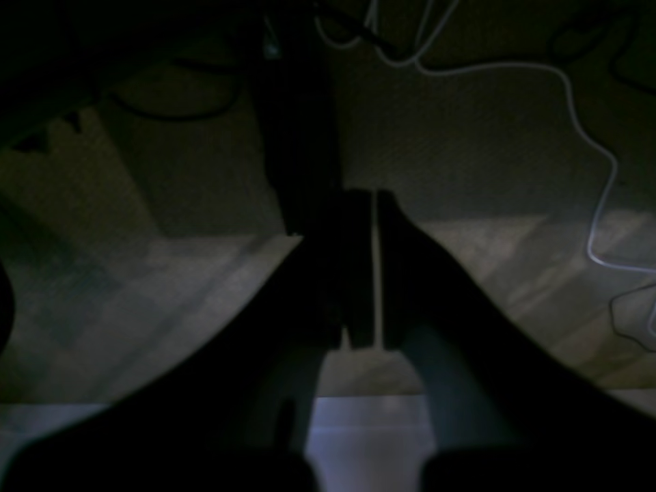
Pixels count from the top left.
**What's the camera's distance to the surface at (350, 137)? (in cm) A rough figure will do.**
About 61 cm.

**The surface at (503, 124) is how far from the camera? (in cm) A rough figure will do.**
About 58 cm.

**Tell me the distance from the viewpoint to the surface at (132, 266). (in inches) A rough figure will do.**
About 33 in.

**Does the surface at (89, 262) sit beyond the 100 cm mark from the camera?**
No.

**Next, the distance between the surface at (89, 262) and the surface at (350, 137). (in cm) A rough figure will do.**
About 60 cm.

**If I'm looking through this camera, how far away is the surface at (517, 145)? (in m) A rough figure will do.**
About 0.60 m.

